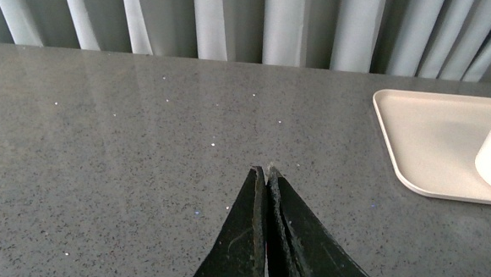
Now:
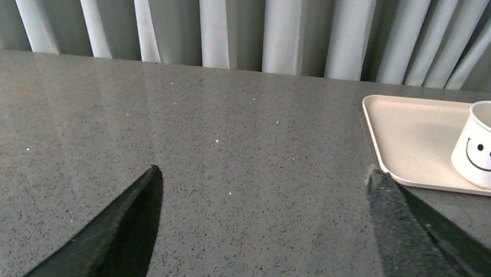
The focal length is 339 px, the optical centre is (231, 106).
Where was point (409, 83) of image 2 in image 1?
[423, 75]
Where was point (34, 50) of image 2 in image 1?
[16, 42]
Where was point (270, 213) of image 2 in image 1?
hidden
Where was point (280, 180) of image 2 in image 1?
hidden
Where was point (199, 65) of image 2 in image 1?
[194, 57]
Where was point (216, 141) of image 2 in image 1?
[212, 144]
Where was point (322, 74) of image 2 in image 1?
[327, 66]
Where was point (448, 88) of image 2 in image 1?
[465, 80]
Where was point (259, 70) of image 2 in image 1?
[260, 61]
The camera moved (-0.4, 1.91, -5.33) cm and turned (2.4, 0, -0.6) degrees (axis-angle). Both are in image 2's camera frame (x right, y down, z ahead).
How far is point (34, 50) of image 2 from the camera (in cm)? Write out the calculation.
In image 1: (16, 42)
Lens distortion: small
Corrected for the turn = (16, 42) rotated by (-2.4, 0, 0.6) degrees = (18, 54)
Shift in x = 18 - 34 = -16 px
Pixels from centre = 18 - 231 = -213 px
Depth = (focal length * move right - pixels from centre * move ahead) / shift = (339 * (-0.4) - (-213) * (-5.33)) / (-16) = (-135.6 - 1135.29) / (-16) = -1270.89 / (-16) = 79.4 cm
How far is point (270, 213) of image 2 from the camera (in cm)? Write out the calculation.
In image 1: hidden, so can't triangulate
Depth ≈ 39.4 cm
